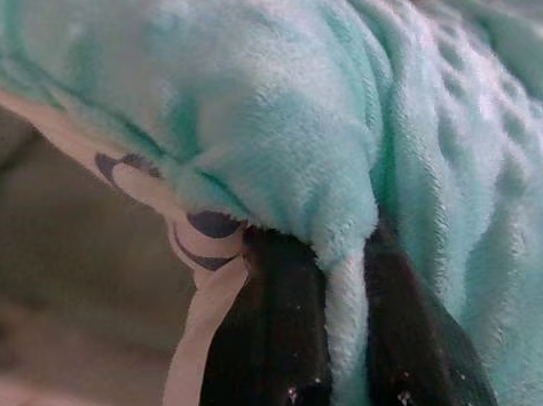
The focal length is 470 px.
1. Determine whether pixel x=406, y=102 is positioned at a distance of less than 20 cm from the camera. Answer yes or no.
Yes
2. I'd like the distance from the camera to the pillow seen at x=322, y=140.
It's 7.7 cm away.
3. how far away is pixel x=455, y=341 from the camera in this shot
Depth: 6.3 cm.
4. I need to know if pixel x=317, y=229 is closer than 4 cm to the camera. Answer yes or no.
No
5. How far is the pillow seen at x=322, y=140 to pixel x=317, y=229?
Just about 1.5 cm.
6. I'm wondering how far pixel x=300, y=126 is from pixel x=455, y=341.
Looks like 4.0 cm.
